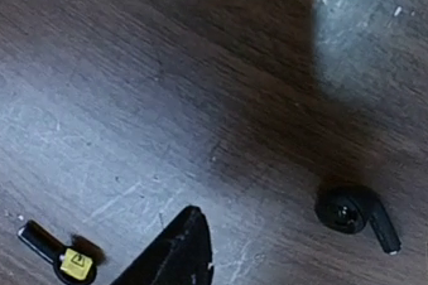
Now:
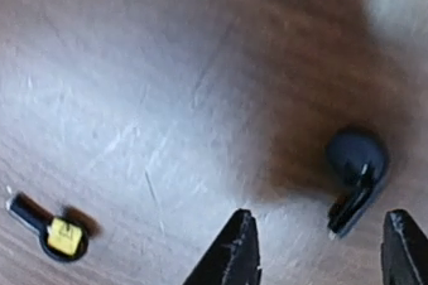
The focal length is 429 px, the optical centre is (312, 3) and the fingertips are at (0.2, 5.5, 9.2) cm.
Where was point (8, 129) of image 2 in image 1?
[28, 165]
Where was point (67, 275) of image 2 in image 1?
out of view
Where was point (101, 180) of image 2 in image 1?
[116, 218]
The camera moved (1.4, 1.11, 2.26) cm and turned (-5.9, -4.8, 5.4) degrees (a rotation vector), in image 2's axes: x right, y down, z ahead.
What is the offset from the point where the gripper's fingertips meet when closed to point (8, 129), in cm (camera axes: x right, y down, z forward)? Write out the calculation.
In image 1: (28, 165)
Lens distortion: too large to triangulate
Estimated depth ≈ 10.6 cm
Right of the camera ≈ -9.5 cm
Down from the camera ≈ 3.9 cm
From the fingertips = (right, down, depth) − fingertips = (-9.5, 3.9, 10.6) − (0.2, 5.5, 9.2) = (-9.7, -1.6, 1.4) cm
Between the fingers? no
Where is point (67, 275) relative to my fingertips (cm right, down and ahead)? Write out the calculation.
In image 1: out of view, so can't triangulate
Estimated depth ≈ 11.3 cm
Right of the camera ≈ -8.7 cm
Down from the camera ≈ 9.6 cm
From the fingertips = (right, down, depth) − fingertips = (-8.7, 9.6, 11.3) − (0.2, 5.5, 9.2) = (-8.9, 4.1, 2.1) cm
Between the fingers? no
